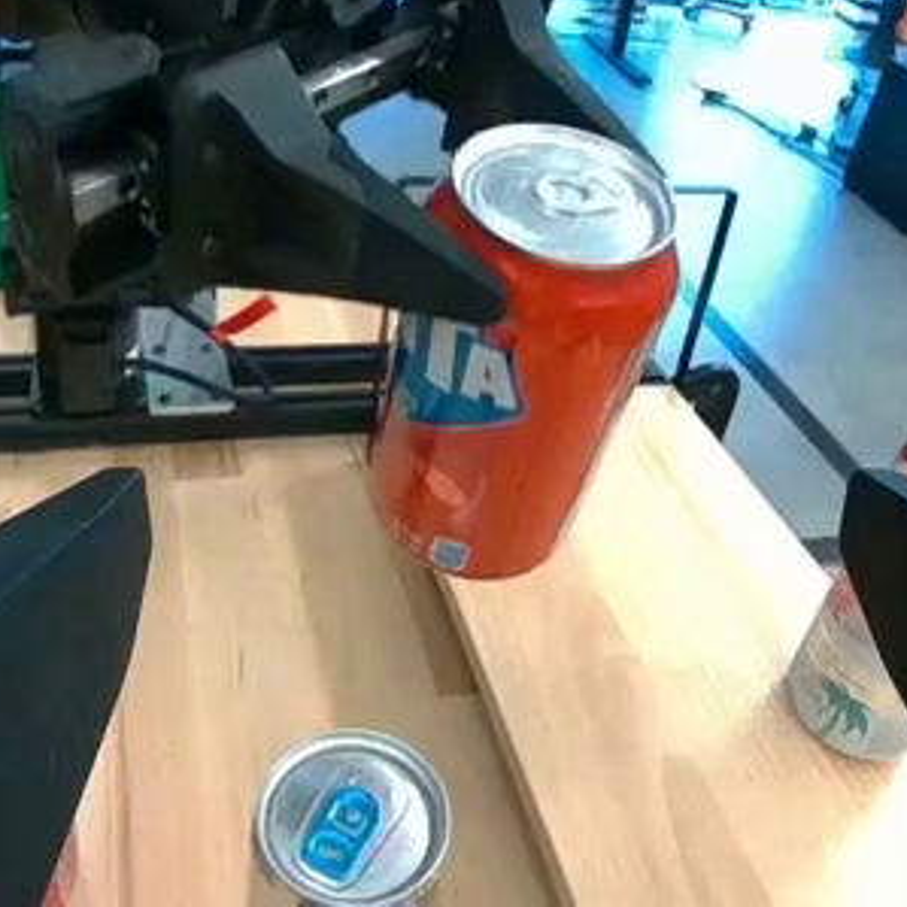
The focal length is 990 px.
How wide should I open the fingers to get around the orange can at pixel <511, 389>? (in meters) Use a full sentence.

The true width of the orange can at pixel <511, 389> is 0.058 m.

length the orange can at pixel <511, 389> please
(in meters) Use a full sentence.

Along its longest axis, the orange can at pixel <511, 389> measures 0.123 m.

